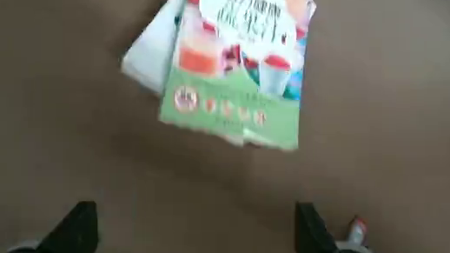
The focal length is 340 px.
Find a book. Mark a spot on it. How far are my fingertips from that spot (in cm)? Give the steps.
Where the fingertips would meet: pixel (199, 207), depth ≈ 15.6 cm
Book: pixel (234, 84), depth ≈ 41.5 cm
Forward = object depth - fingertip depth = 41.5 - 15.6 = 25.9 cm
Right of the fingertips ≈ 2.9 cm
Down from the fingertips ≈ -6.7 cm
Straight-line distance = sqrt(forward^2 + right^2 + down^2) = sqrt(25.9^2 + 2.9^2 + (-6.7)^2) = 26.9 cm
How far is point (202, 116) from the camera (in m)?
0.396
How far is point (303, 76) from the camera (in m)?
0.522
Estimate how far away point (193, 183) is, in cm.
42.4
